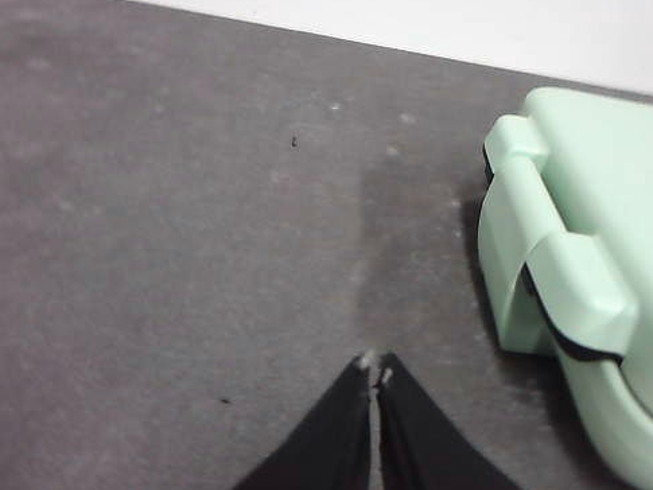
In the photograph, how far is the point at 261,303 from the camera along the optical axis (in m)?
0.306

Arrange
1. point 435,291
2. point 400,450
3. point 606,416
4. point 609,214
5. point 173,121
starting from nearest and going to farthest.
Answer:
point 400,450
point 606,416
point 609,214
point 435,291
point 173,121

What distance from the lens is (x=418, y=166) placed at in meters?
0.450

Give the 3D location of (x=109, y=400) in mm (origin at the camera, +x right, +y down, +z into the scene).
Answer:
(-84, 61, 250)

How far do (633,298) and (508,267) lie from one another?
7.4 cm

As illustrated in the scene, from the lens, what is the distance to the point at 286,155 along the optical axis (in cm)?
43.4

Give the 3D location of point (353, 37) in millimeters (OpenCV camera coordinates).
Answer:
(30, -232, 676)

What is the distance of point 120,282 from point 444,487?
0.256 meters

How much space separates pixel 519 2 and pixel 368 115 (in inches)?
10.58

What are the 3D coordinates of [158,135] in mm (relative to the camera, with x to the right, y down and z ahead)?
(-115, -75, 428)

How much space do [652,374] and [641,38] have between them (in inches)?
23.43

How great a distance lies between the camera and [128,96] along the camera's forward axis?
471 millimetres

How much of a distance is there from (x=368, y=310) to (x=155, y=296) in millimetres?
103

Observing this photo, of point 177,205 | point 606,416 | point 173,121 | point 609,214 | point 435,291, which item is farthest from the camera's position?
point 173,121

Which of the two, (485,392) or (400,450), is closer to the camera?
(400,450)

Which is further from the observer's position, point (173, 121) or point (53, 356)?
point (173, 121)

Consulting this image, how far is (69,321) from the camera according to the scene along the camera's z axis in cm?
28.0

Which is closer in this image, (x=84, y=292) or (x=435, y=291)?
(x=84, y=292)

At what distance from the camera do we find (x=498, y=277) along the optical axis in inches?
11.92

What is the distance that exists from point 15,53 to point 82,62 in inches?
1.98

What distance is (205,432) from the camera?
243mm

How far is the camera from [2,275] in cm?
29.8

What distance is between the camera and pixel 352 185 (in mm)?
413
